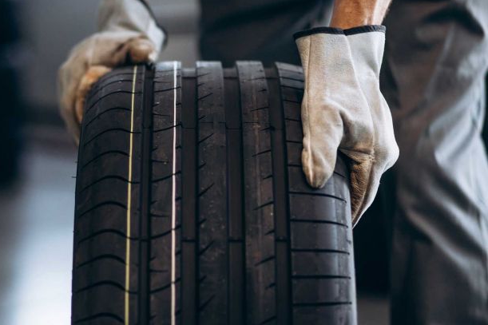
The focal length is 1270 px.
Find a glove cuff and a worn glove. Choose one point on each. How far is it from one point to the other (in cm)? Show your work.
Glove cuff: pixel (339, 30), depth ≈ 123.7 cm
Worn glove: pixel (345, 108), depth ≈ 121.0 cm
Difference across the image ≈ 7.7 cm
Depth difference = 123.7 − 121.0 = 2.7 cm
Straight-line distance = √(difference across the image² + depth difference²) = √(7.7² + 2.7²) = 8.2 cm
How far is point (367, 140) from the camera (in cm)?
122.8
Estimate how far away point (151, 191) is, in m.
1.196
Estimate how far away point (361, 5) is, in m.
1.266
